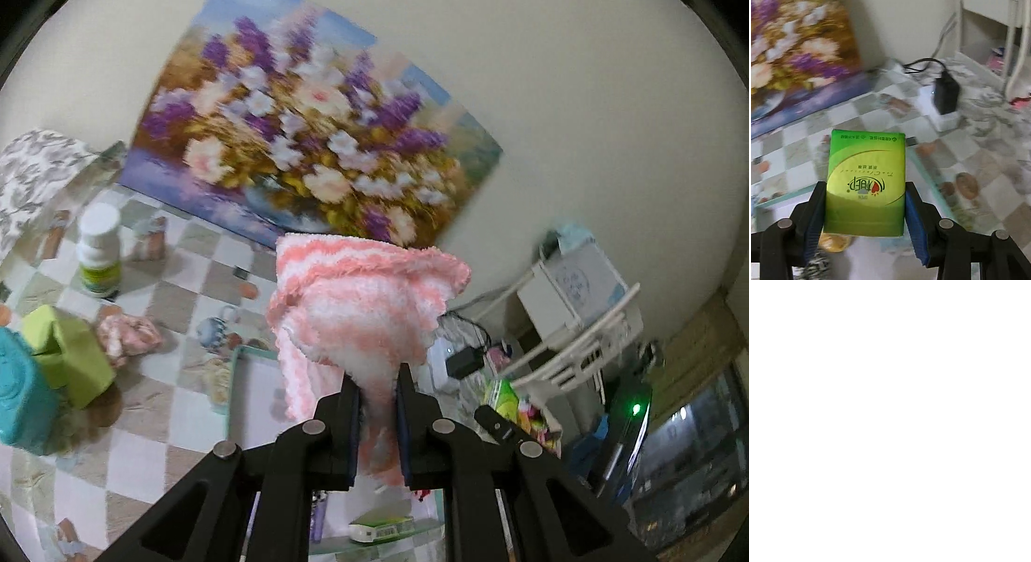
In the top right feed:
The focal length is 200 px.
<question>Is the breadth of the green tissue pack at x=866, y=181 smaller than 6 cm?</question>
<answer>Yep.</answer>
